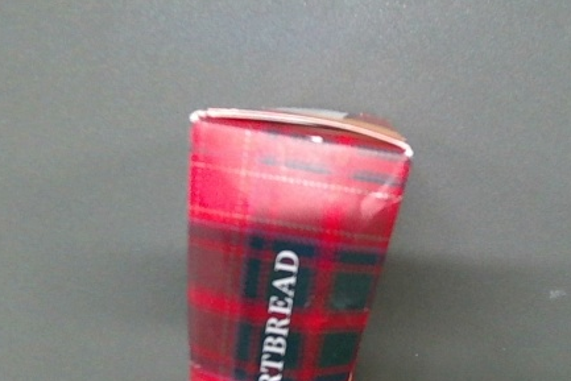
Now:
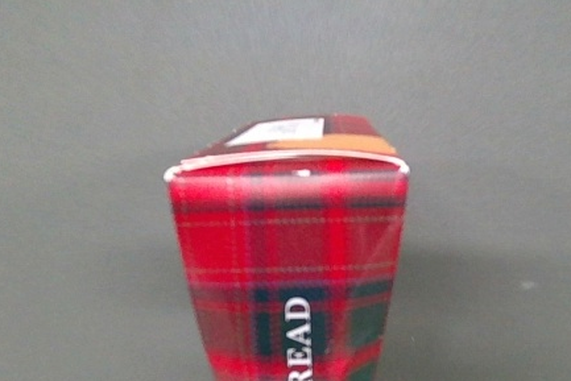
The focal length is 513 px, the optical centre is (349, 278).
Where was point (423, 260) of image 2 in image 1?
[432, 261]
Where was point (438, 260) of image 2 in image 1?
[450, 262]
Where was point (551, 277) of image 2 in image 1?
out of view
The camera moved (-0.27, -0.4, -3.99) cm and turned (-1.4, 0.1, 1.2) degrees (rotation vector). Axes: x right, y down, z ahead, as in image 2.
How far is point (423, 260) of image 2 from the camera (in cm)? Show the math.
Same point in image 1: (432, 261)
Lens distortion: small
With the camera's turn undone = (432, 261) rotated by (1.4, -0.1, -1.2) degrees = (431, 247)
Shift in y = 247 - 260 = -13 px
Pixels from centre = 247 - 278 = -31 px
Depth = (focal length * move down - pixels from centre * move ahead) / shift = (513 * (-0.4) - (-31) * (-3.99)) / (-13) = (-205.2 - 123.69) / (-13) = -328.89 / (-13) = 25.3 cm
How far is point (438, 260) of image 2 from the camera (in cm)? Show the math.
Same point in image 1: (450, 262)
Lens distortion: small
With the camera's turn undone = (450, 262) rotated by (1.4, -0.1, -1.2) degrees = (449, 247)
Shift in y = 247 - 260 = -13 px
Pixels from centre = 247 - 278 = -31 px
Depth = (focal length * move down - pixels from centre * move ahead) / shift = (513 * (-0.4) - (-31) * (-3.99)) / (-13) = (-205.2 - 123.69) / (-13) = -328.89 / (-13) = 25.3 cm
